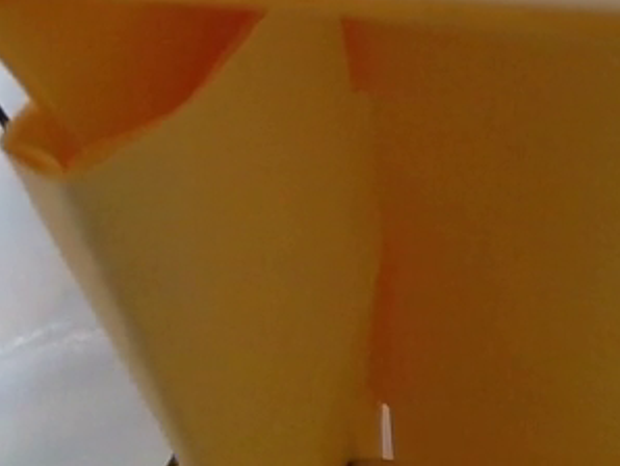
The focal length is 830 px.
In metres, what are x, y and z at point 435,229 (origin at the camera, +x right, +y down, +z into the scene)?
(0.015, 0.000, 0.100)

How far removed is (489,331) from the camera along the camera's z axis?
102 mm

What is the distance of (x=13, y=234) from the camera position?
0.188 m

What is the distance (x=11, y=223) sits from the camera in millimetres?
188

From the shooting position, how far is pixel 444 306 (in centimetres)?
10.4

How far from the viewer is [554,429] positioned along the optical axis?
101 millimetres

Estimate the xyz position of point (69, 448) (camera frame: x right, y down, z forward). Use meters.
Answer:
(-0.056, 0.050, 0.193)

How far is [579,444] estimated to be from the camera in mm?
100

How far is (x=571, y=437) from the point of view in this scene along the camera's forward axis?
3.96 inches

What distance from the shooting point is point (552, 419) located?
10.1cm

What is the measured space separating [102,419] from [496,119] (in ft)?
0.401

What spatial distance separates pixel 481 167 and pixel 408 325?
25mm

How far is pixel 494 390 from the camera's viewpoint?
10.5 centimetres

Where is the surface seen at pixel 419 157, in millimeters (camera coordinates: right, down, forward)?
(13, -9, 97)
